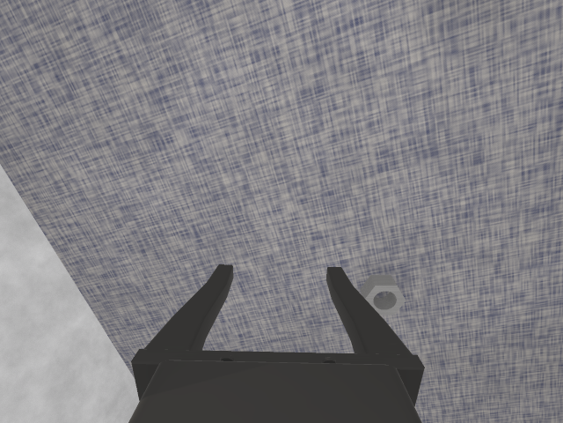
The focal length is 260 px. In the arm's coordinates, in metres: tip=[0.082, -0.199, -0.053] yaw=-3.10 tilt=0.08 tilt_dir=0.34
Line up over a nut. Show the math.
Nut: at (386, 301)
Going straight down, the gripper lands at: (284, 244)
Error right in the image: about 0.079 m
Error up in the image: about -0.040 m
Image right, in the arm's axes = (cos(yaw), sin(yaw)) = (cos(-3.10), sin(-3.10)) = (-0.999, -0.042)
Image up, in the arm's axes = (-sin(yaw), cos(yaw)) = (0.042, -0.999)
Move = error right * image right + error up * image up = 0.079 * (-0.999, -0.042) + (-0.040) * (0.042, -0.999) = (-0.081, 0.037) m
New position = tip + move = (0.082, -0.199) + (-0.081, 0.037) = (0.001, -0.162) m
Distance to move = sqrt((-0.081)^2 + 0.037^2) = 0.089 m
Already lined up (within 0.02 m)? 0.089 >= 0.02, so no
